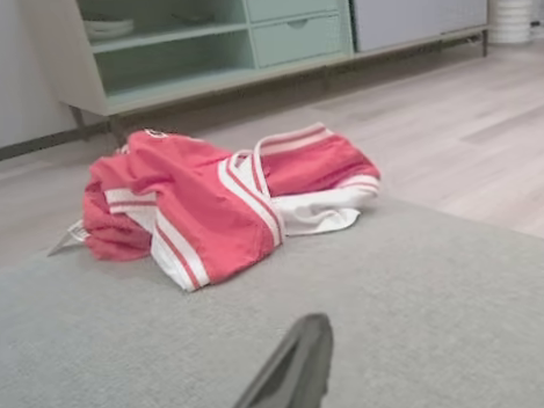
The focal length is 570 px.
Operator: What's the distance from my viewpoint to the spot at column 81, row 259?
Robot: Approx. 49.4 cm.
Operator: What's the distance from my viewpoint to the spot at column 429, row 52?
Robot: Approx. 321.6 cm.
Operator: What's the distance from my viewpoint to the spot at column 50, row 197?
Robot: Approx. 182.1 cm.
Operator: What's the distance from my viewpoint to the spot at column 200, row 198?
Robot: Approx. 43.2 cm.
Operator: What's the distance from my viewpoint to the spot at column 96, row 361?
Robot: Approx. 34.3 cm.
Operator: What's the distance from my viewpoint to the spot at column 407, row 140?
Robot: Approx. 186.1 cm.
